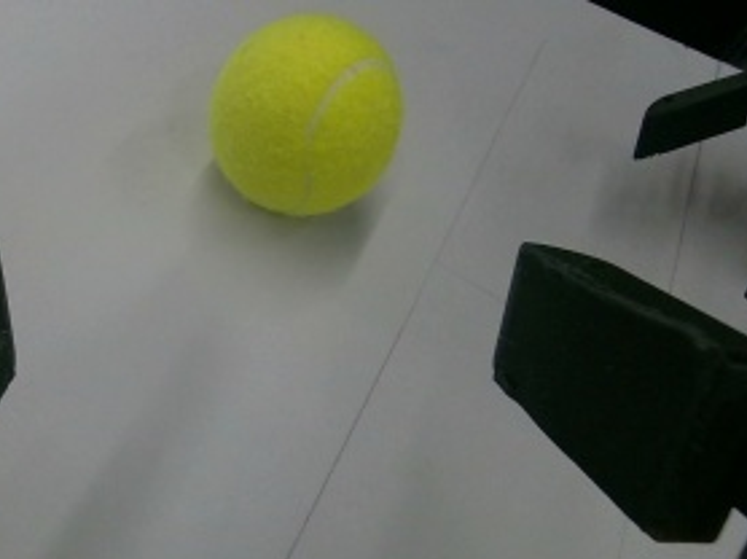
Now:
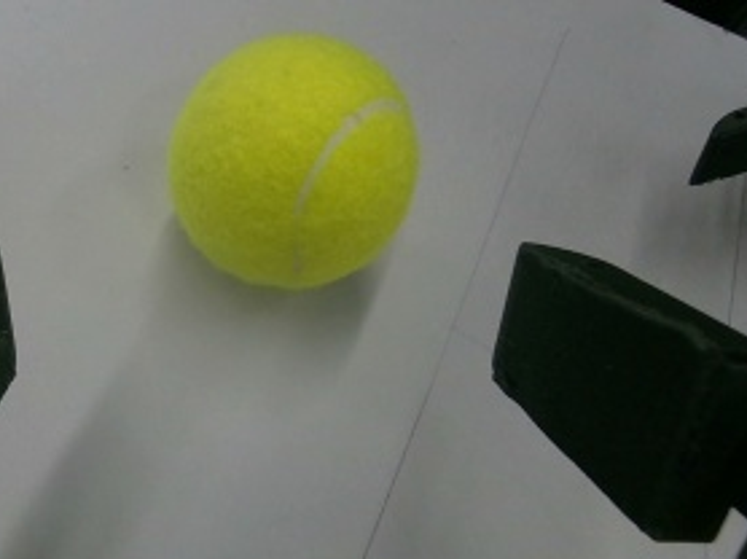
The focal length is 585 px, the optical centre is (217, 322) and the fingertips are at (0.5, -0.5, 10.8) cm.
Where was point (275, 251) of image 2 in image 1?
[290, 171]
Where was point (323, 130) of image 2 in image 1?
[328, 77]
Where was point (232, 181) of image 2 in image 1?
[259, 115]
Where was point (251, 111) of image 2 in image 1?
[274, 64]
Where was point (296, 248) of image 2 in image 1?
[307, 169]
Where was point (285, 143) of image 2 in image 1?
[299, 86]
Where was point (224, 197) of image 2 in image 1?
[252, 128]
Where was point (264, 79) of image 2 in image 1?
[285, 42]
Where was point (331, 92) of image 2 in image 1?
[334, 50]
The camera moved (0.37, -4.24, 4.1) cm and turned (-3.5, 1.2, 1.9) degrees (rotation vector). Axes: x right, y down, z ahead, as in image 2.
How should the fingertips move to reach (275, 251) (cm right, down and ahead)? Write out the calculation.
Match in image 1: (290, 171)
Lens distortion: small
Corrected for the turn = (290, 171) rotated by (3.5, -1.2, -1.9) degrees = (273, 130)
Parallax in y = 130 - 251 = -121 px
Pixels from centre = 130 - 322 = -192 px
Depth = (focal length * move down - pixels from centre * move ahead) / parallax = (585 * (-4.24) - (-192) * 4.1) / (-121) = (-2480.4 - (-787.2)) / (-121) = -1693.2 / (-121) = 14.0 cm
Right of the camera = (x - centre x) * depth / focal length = (275 - 217) * 14.0 / 585 = 1.4 cm
Down from the camera = (y - centre y) * depth / focal length = (251 - 322) * 14.0 / 585 = -1.7 cm
From the fingertips = (right, down, depth) - fingertips = (1.4, -1.7, 14.0) - (0.5, -0.5, 10.8) = (0.9, -1.2, 3.2) cm
Is that point where the fingertips would close? no
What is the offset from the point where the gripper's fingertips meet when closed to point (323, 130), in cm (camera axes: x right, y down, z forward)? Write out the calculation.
Match in image 1: (328, 77)
Lens distortion: small
Corrected for the turn = (328, 77) rotated by (3.5, -1.2, -1.9) degrees = (309, 31)
Parallax in y = 31 - 130 = -99 px
Pixels from centre = 31 - 322 = -291 px
Depth = (focal length * move down - pixels from centre * move ahead) / parallax = (585 * (-4.24) - (-291) * 4.1) / (-99) = (-2480.4 - (-1193.1)) / (-99) = -1287.3 / (-99) = 13.0 cm
Right of the camera = (x - centre x) * depth / focal length = (323 - 217) * 13.0 / 585 = 2.4 cm
Down from the camera = (y - centre y) * depth / focal length = (130 - 322) * 13.0 / 585 = -4.3 cm
From the fingertips = (right, down, depth) - fingertips = (2.4, -4.3, 13.0) - (0.5, -0.5, 10.8) = (1.9, -3.8, 2.2) cm
Is that point where the fingertips would close? no
